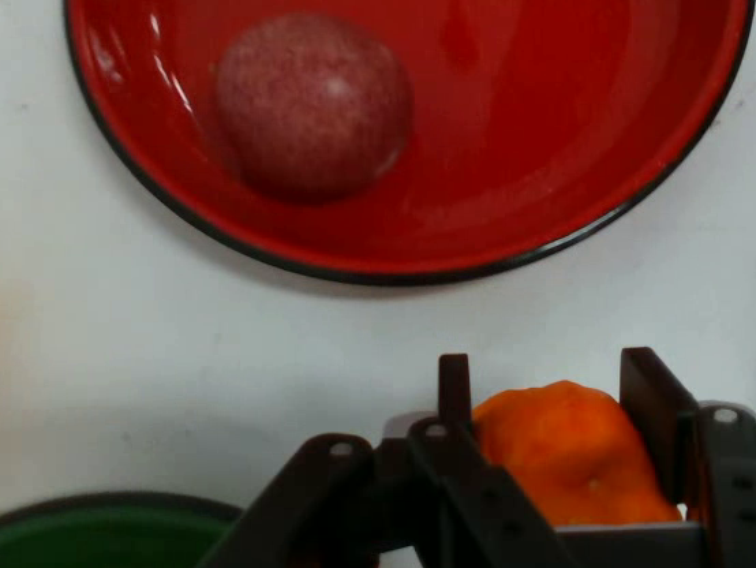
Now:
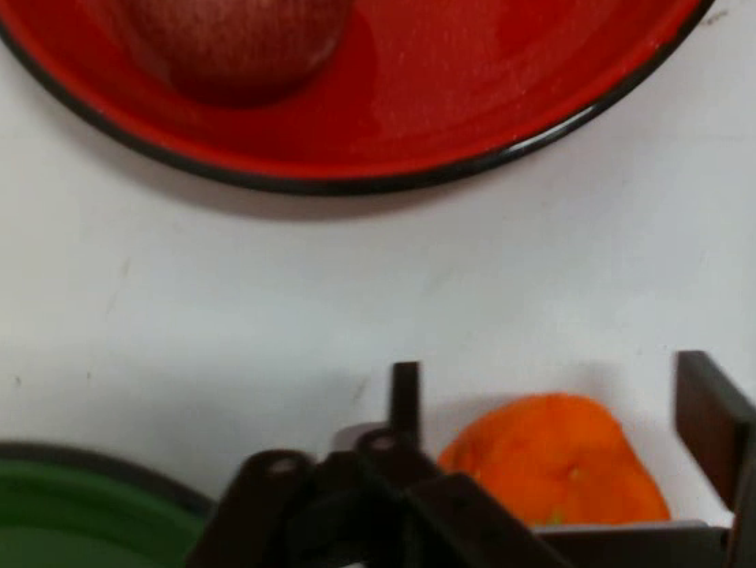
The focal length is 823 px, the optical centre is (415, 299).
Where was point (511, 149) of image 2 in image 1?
[545, 249]
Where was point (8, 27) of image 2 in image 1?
[129, 152]
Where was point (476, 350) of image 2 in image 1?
hidden
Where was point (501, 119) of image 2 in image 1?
[534, 220]
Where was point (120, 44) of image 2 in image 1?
[213, 157]
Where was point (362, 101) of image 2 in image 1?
[415, 203]
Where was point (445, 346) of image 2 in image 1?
hidden
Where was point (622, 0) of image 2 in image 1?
[632, 119]
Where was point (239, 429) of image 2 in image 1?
hidden
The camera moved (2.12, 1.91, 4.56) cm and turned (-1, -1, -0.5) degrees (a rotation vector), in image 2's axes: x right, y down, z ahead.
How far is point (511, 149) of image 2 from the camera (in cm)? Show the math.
Same point in image 1: (545, 249)
Lens distortion: small
Without the rotation = (545, 249) rotated by (1, 1, 0.5) degrees = (560, 236)
Disparity in y = 236 - 149 = 87 px
Pixels from centre = 236 - 299 = -63 px
Depth = (focal length × move down - pixels from centre × move ahead) / disparity = (823 × 1.91 - (-63) × 4.56) / 87 = (1571.93 - (-287.28)) / 87 = 1859.21 / 87 = 21.4 cm
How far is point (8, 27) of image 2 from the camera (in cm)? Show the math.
Same point in image 1: (129, 152)
Lens distortion: small
Without the rotation = (129, 152) rotated by (1, 1, 0.5) degrees = (145, 136)
Disparity in x = 145 - 8 = 137 px
Pixels from centre = 145 - 415 = -270 px
Depth = (focal length × move right - pixels from centre × move ahead) / disparity = (823 × 2.12 - (-270) × 4.56) / 137 = (1744.76 - (-1231.2)) / 137 = 2975.96 / 137 = 21.7 cm
